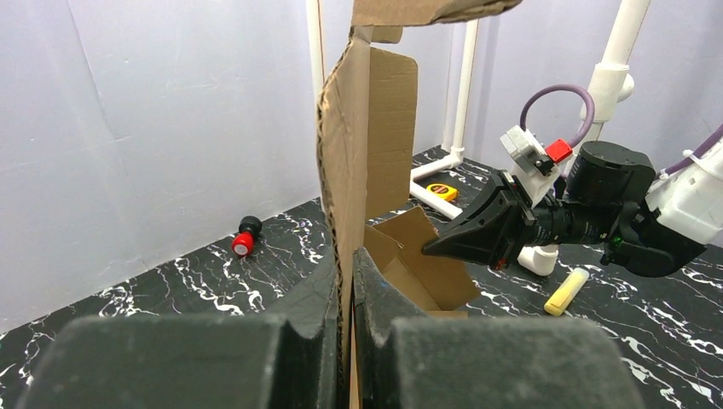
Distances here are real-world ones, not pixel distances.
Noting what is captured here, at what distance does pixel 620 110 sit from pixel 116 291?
96.7 centimetres

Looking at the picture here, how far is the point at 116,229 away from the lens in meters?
0.58

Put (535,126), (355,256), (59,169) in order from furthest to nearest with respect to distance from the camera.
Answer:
1. (535,126)
2. (59,169)
3. (355,256)

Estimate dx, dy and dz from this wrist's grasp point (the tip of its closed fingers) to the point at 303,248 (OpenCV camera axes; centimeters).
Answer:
(-9.0, 5.6, 52.6)

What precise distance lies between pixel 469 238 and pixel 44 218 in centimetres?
57.9

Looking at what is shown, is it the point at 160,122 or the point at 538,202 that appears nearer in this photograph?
the point at 538,202

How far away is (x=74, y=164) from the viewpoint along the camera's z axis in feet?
1.70

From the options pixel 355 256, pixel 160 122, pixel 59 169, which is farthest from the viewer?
pixel 160 122

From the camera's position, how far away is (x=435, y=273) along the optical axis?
46.8cm

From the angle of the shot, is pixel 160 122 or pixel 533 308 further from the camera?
pixel 160 122

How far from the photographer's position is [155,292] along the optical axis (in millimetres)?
588

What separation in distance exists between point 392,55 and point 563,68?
0.59m

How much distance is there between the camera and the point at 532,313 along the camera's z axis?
528mm

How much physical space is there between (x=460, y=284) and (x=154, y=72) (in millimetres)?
534

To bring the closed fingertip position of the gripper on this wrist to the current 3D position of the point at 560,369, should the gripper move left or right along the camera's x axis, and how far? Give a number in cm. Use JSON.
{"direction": "right", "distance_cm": 2.0}

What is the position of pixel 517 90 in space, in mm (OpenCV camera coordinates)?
(378, -273, 852)

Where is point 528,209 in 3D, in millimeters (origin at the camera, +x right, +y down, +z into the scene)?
(181, 1, 384)

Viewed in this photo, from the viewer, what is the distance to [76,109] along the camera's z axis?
1.632ft

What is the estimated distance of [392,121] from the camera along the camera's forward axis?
0.38 meters

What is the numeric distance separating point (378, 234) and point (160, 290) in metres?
0.39

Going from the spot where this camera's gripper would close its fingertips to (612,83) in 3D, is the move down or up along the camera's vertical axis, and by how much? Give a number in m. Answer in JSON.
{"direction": "up", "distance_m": 0.160}

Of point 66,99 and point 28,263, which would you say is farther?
point 28,263

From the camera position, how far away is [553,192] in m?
0.43

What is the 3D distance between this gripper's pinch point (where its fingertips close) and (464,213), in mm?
315

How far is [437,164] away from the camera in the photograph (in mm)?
897

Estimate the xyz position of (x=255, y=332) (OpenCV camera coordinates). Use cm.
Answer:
(-0.9, 1.1, 3.3)

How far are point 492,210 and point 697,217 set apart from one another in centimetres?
19.1
